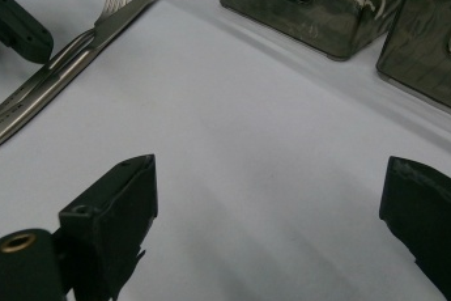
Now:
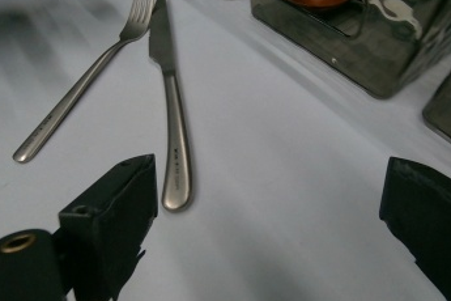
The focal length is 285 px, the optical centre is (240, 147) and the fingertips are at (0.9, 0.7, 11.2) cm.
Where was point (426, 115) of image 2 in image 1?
[380, 68]
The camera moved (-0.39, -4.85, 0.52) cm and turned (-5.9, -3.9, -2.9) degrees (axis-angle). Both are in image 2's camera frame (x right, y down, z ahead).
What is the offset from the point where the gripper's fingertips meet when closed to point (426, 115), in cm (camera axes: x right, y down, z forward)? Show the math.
In image 1: (380, 68)
Lens distortion: small
Corrected for the turn = (380, 68) rotated by (5.9, 3.9, 2.9) degrees = (415, 40)
Parallax in y = 40 − 115 = -75 px
Pixels from centre = 40 − 147 = -107 px
Depth = (focal length × move down − pixels from centre × move ahead) ÷ parallax = (285 × (-4.85) − (-107) × 0.52) ÷ (-75) = (-1382.25 − (-55.64)) ÷ (-75) = -1326.61 ÷ (-75) = 17.7 cm
Right of the camera = (x − centre x) × depth ÷ focal length = (426 − 240) × 17.7 ÷ 285 = 11.6 cm
Down from the camera = (y − centre y) × depth ÷ focal length = (115 − 147) × 17.7 ÷ 285 = -2.0 cm
Offset = (right, down, depth) − fingertips = (11.6, -2.0, 17.7) − (0.9, 0.7, 11.2) = (10.7, -2.7, 6.5) cm
Between the fingers? no
